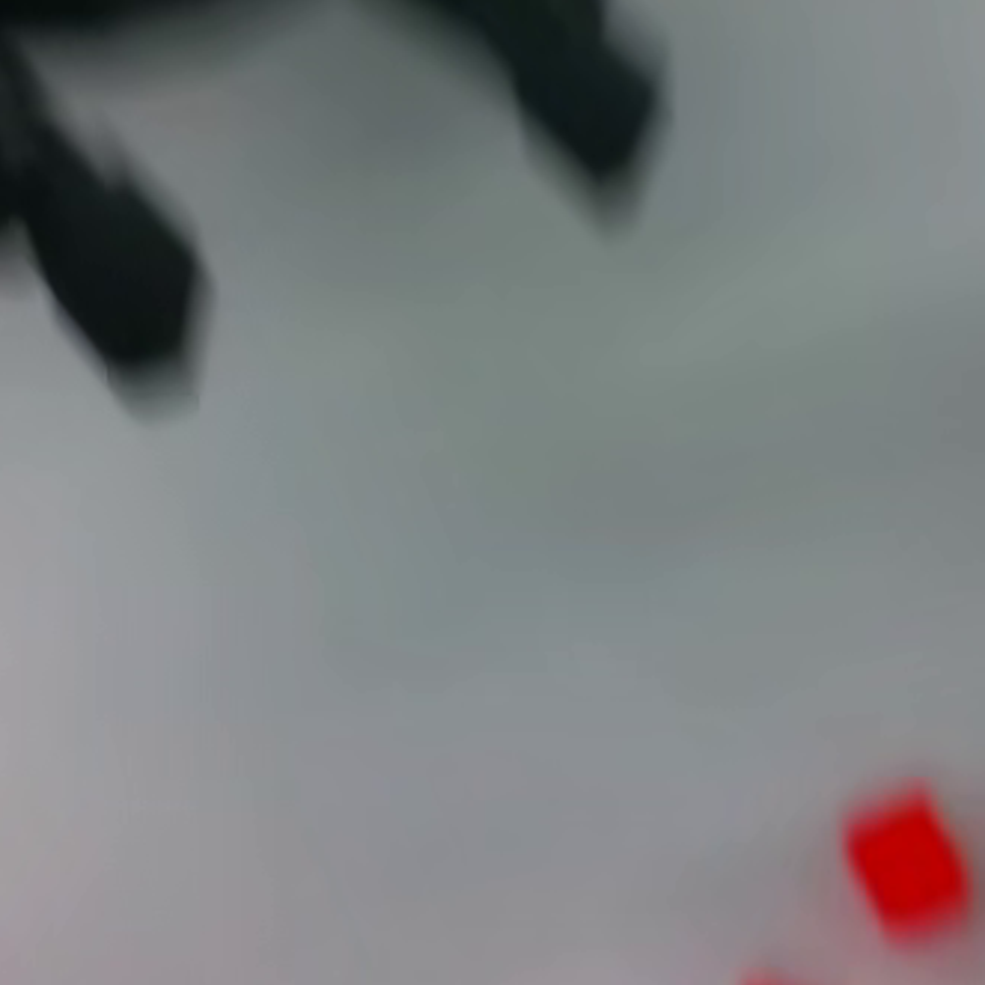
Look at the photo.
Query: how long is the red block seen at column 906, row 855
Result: I'd put the red block seen at column 906, row 855 at 0.9 inches.
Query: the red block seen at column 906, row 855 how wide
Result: Something like 0.6 inches.
